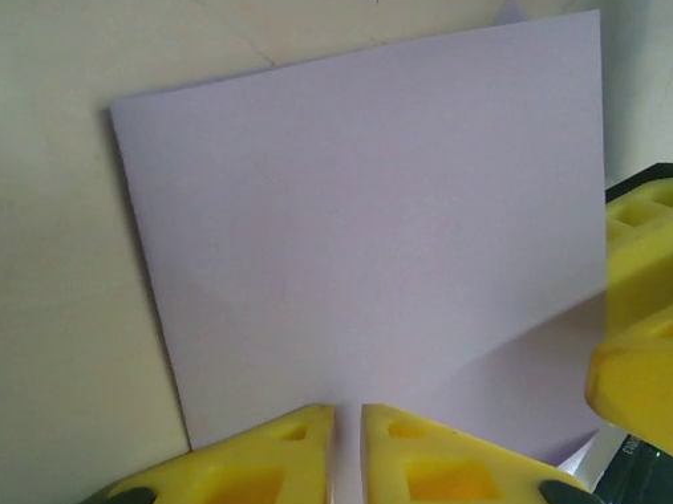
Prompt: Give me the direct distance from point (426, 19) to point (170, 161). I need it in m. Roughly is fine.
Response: About 0.05 m, straight-line.

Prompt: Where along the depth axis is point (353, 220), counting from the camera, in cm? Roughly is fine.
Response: Looks like 8 cm.

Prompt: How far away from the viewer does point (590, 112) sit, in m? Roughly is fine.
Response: I'd say 0.12 m.

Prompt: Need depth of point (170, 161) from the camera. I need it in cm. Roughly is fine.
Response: 6 cm, roughly.

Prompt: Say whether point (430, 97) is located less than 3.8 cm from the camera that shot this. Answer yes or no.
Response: no

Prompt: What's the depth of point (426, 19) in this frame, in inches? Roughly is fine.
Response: Roughly 3 in.

